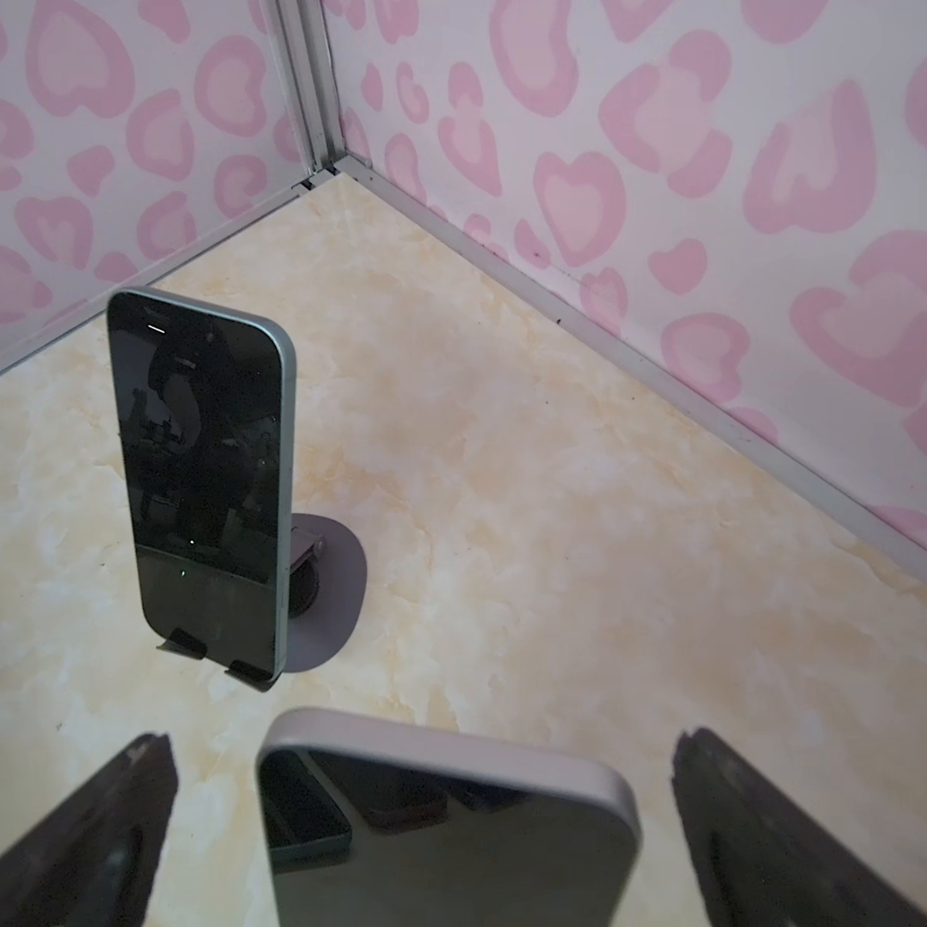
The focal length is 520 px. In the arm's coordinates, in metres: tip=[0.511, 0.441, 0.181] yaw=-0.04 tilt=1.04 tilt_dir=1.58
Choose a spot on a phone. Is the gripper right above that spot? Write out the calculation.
Phone: pixel (453, 836)
Spot straight below the gripper: (421, 762)
Error right in the picture ~ 0.005 m
Error up in the picture ~ -0.011 m
Picture right, in the arm's axes = (cos(yaw), sin(yaw)) = (cos(-0.04), sin(-0.04)) = (0.999, -0.040)
Picture up, in the arm's axes = (-sin(yaw), cos(yaw)) = (0.040, 0.999)
Move = error right * picture right + error up * picture up = 0.005 * (0.999, -0.040) + (-0.011) * (0.040, 0.999) = (0.005, -0.011) m
New position = tip + move = (0.511, 0.441) + (0.005, -0.011) = (0.516, 0.430) m
Distance to move = sqrt(0.005**2 + (-0.011)**2) = 0.012 m
Lined up (within 0.02 m)? 0.012 < 0.02, so yes
